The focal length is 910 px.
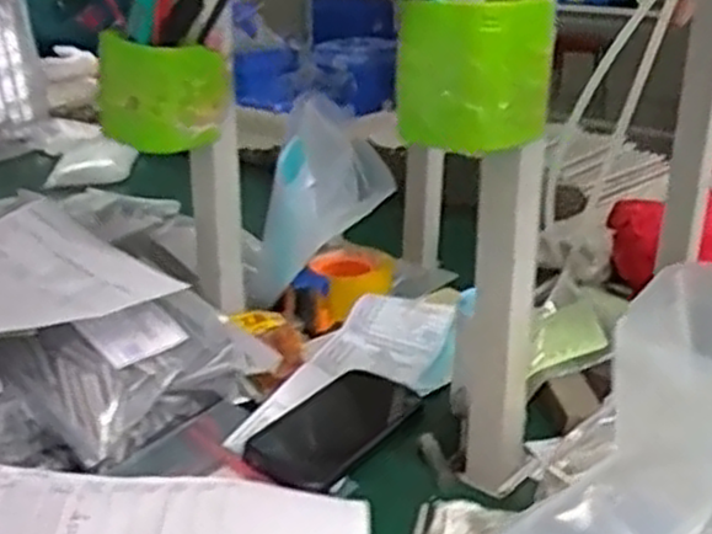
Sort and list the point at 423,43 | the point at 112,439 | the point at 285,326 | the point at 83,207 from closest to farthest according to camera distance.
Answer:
the point at 423,43
the point at 112,439
the point at 285,326
the point at 83,207

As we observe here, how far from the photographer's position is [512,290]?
64.4cm

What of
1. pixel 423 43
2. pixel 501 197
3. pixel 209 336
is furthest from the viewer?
pixel 209 336

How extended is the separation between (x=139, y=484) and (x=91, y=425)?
0.192 feet

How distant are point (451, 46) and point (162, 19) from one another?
11.19 inches

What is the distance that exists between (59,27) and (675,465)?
2.654 meters

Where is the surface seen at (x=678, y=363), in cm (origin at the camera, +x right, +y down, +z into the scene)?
(18.0, 5.4, 50.9)

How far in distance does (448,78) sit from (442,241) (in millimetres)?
602

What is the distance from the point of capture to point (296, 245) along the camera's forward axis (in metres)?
0.898

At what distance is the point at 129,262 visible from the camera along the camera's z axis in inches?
31.30

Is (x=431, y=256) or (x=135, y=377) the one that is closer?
(x=135, y=377)

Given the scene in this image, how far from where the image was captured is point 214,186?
0.799 m

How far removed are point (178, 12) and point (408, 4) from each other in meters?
0.241

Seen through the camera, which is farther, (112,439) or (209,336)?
(209,336)

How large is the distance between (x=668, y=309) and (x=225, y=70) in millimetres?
391

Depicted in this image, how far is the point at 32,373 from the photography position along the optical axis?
28.91 inches

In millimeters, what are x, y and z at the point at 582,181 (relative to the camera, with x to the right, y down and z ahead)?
(254, -96, 1028)

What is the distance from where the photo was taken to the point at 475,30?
0.498 meters

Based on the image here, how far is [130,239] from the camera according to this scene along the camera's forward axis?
3.564 feet

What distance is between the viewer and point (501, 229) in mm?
619

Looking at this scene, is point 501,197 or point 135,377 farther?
point 135,377

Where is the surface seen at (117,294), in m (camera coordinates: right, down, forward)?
(-0.196, 0.023, 0.740)

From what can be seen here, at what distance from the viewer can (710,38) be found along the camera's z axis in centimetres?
81.4
